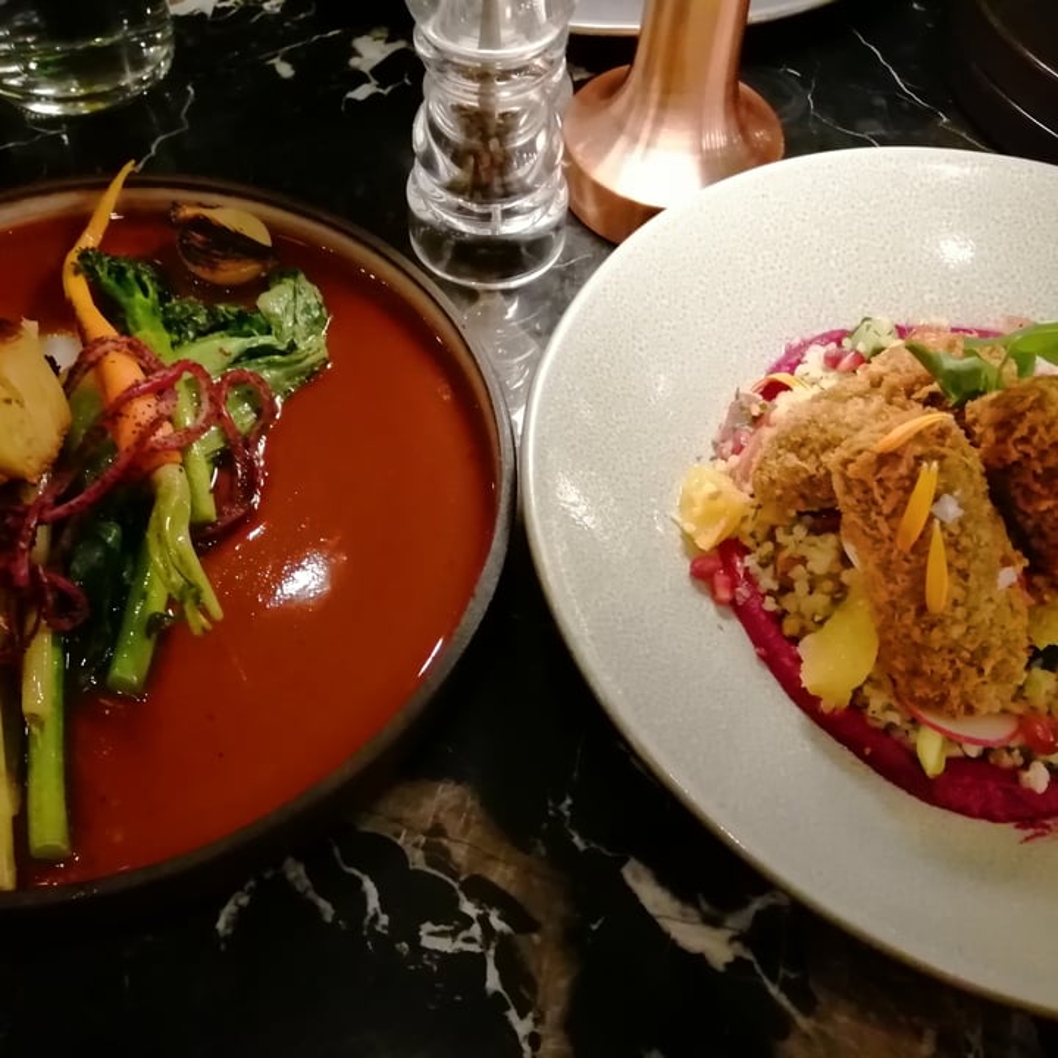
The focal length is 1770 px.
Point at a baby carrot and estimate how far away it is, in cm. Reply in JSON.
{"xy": [100, 326], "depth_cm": 54.8}
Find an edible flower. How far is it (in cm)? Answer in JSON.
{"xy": [936, 572], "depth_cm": 47.1}
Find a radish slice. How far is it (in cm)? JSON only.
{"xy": [972, 726], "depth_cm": 48.4}
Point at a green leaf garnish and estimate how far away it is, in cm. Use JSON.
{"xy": [958, 373], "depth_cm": 49.1}
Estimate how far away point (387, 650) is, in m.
0.496
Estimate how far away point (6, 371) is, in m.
0.507
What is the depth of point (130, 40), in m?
0.660
